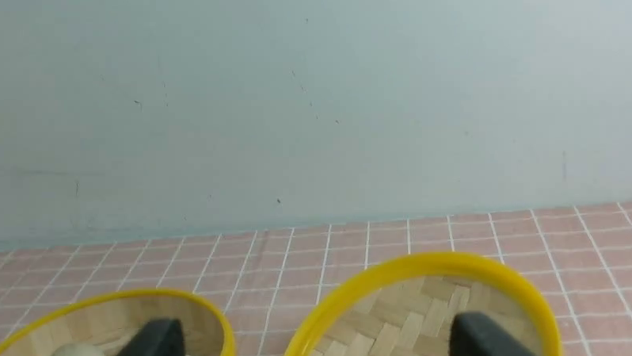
At what distance from the camera does the spot at (618,178) appear? In inches, please. Answer in JSON. -> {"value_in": 33.0}
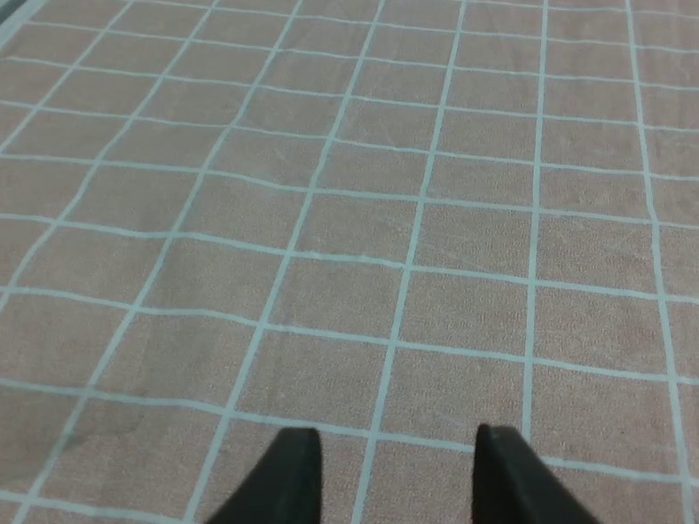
At what distance from the camera does the spot at (204,389) appear? In inches, please. Answer in JSON. -> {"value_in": 10.5}
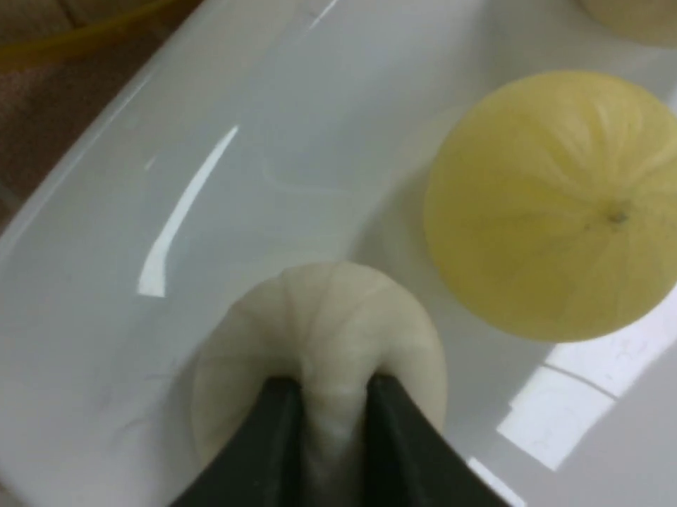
At what distance from the camera does the spot at (106,289) appear? In inches, please. Answer in JSON. -> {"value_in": 4.8}
